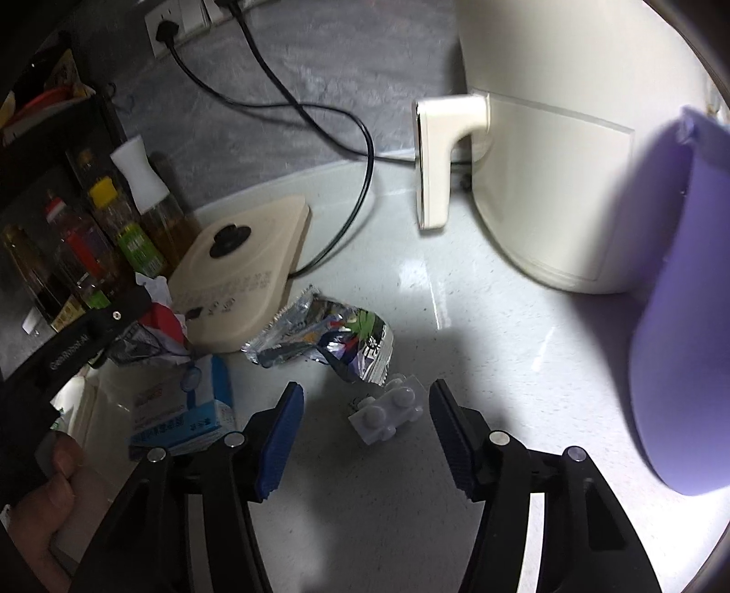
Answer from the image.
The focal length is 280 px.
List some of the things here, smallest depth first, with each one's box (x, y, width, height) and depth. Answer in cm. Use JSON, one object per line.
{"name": "crumpled snack wrapper", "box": [242, 286, 151, 99], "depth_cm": 15.3}
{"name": "crumpled snack wrapper", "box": [107, 273, 84, 93], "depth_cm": 15.3}
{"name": "blue and white box", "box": [130, 355, 106, 100], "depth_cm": 16.0}

